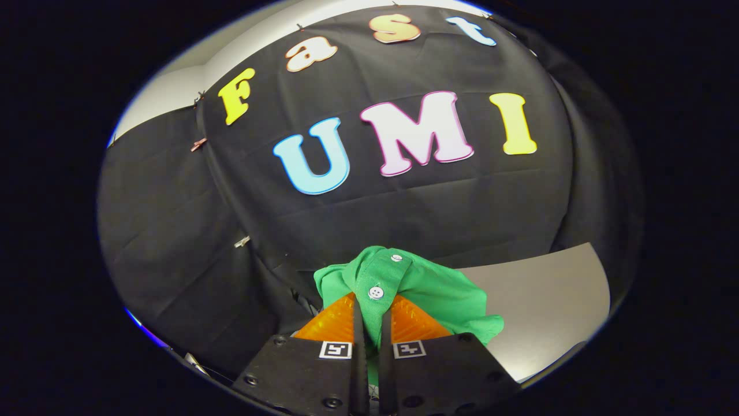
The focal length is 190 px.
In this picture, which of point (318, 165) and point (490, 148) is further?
point (318, 165)

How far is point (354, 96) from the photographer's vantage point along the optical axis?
22.01 inches

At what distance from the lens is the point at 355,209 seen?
0.77 meters

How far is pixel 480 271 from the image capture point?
30.9cm

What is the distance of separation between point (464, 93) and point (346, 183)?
0.61 metres

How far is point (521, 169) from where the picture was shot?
0.56 metres

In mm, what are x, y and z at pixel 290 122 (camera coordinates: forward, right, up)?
(630, -347, 440)

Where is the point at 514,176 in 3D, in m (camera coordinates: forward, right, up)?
(0.590, 0.555, 0.180)

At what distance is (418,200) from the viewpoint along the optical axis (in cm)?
71.6

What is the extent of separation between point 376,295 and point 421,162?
2.041ft

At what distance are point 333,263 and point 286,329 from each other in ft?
3.00

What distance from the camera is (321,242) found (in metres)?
0.88

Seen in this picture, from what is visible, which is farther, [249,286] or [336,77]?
[249,286]

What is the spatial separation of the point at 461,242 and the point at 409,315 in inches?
29.97

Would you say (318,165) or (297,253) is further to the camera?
(297,253)

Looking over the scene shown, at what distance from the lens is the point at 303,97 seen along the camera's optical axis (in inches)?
22.56

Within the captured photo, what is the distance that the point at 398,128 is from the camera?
1.965 ft

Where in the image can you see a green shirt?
[439,288]
